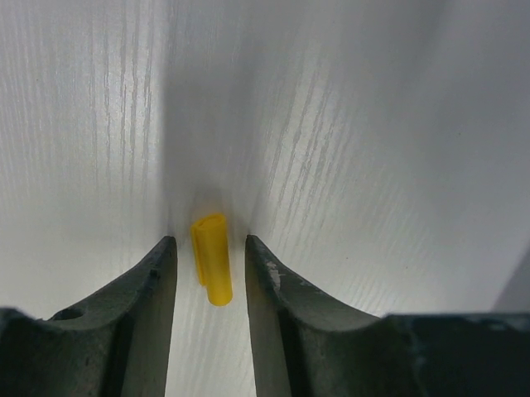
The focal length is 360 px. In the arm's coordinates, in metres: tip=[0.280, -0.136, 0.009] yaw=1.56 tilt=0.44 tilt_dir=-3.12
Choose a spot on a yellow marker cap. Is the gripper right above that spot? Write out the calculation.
Yellow marker cap: at (209, 229)
Spot straight below the gripper: (209, 244)
Offset right in the picture ≈ 0.000 m
Offset up in the picture ≈ 0.009 m
Picture right, in the arm's axes = (cos(yaw), sin(yaw)) = (cos(1.56), sin(1.56)) = (0.011, 1.000)
Picture up, in the arm's axes = (-sin(yaw), cos(yaw)) = (-1.000, 0.011)
Move = offset right × picture right + offset up × picture up = 0.000 × (0.011, 1.000) + 0.009 × (-1.000, 0.011) = (-0.009, 0.000) m
New position = tip + move = (0.280, -0.136) + (-0.009, 0.000) = (0.271, -0.136) m
Length of the move = √((-0.009)² + 0.000²) = 0.009 m
Lined up (within 0.02 m)? 0.009 < 0.02, so yes
